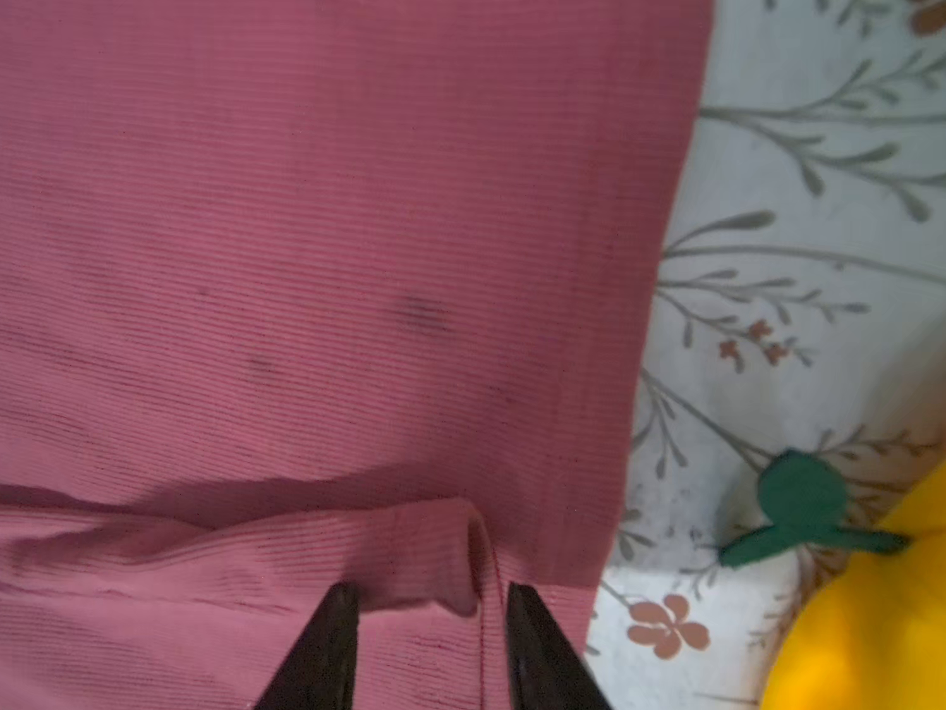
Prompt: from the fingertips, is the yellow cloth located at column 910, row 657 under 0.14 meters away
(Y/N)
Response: Y

